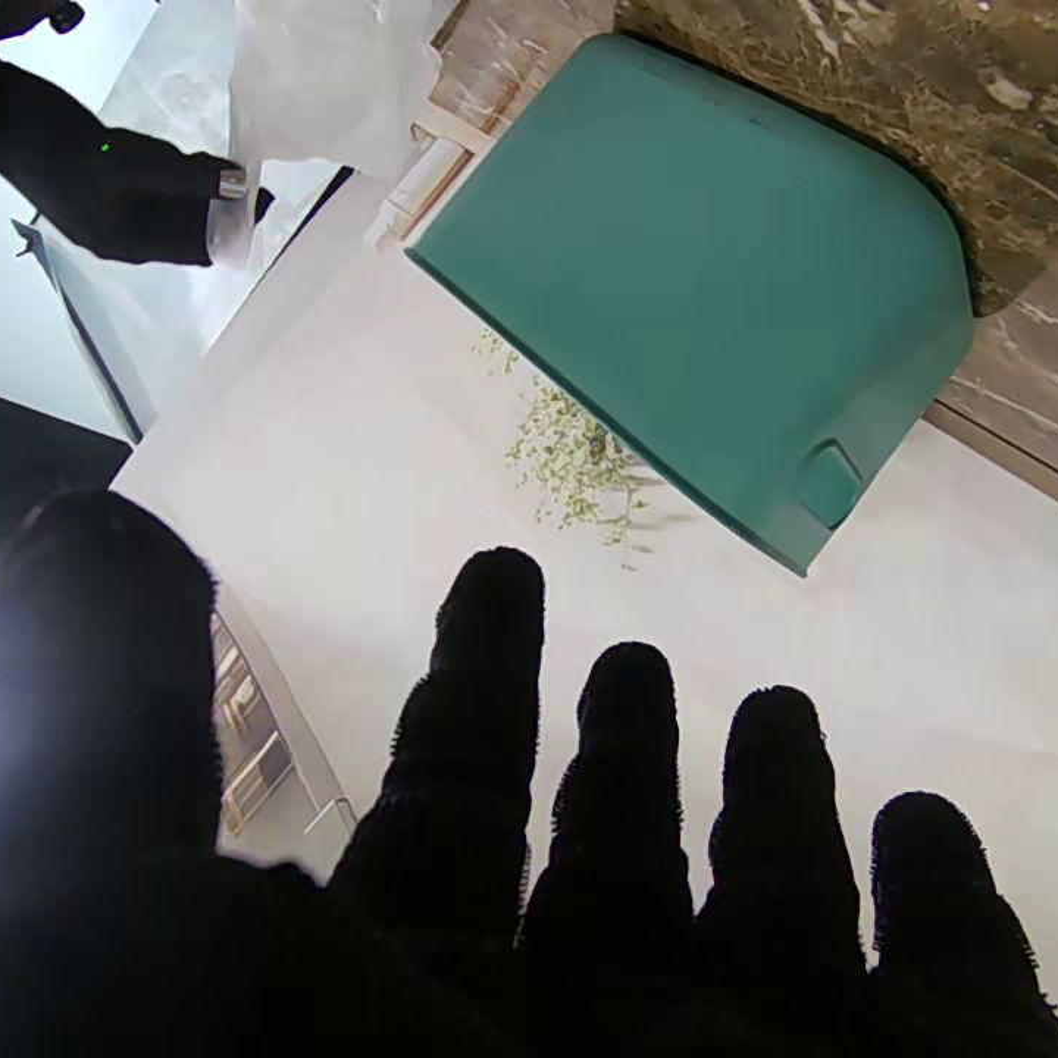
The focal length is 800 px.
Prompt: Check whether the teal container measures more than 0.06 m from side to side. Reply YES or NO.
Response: YES.

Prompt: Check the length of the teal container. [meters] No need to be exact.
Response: 0.23

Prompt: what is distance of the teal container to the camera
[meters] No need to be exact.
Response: 0.32

